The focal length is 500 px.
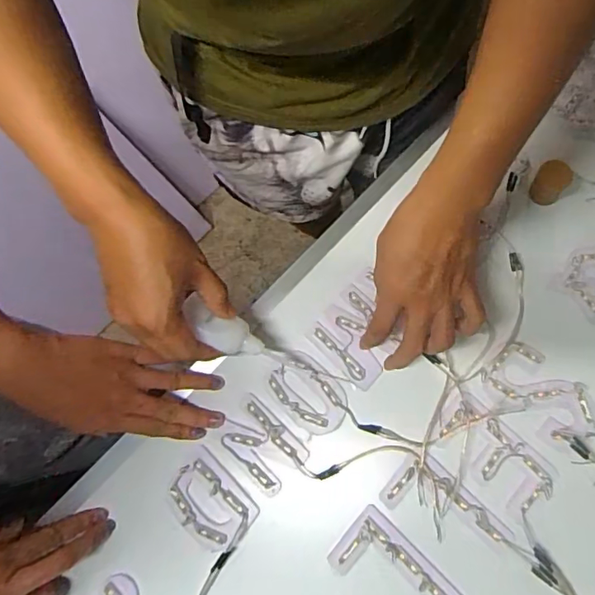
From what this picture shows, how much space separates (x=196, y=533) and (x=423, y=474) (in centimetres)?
20.4

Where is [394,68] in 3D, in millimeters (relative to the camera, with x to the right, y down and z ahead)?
(93, -220, 443)

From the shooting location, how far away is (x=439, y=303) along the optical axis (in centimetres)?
41.4

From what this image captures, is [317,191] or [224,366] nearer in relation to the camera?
[224,366]

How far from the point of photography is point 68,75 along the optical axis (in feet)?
1.233

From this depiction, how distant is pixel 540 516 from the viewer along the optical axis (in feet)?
1.403

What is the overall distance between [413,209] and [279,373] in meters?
0.207

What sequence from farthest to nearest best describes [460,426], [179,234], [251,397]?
1. [251,397]
2. [460,426]
3. [179,234]

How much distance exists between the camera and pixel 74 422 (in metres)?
0.433

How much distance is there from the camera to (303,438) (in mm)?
486

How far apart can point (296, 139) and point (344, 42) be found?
0.528 ft

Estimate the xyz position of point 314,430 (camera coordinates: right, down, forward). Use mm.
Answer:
(21, 119, 485)

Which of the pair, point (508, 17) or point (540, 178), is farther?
point (540, 178)

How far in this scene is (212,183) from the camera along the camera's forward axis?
1.428 m

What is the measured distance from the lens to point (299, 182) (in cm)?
59.3

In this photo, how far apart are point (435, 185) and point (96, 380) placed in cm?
32.0

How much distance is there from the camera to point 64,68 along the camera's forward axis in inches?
14.71

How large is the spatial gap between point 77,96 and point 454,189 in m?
0.293

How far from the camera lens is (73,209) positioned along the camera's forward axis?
0.395m

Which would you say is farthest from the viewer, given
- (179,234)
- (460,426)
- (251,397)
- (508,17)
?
(251,397)

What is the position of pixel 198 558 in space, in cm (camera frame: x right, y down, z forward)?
(-7.9, 21.8, 47.4)

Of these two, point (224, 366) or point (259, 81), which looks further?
point (224, 366)

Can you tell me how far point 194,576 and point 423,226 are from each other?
35.4cm
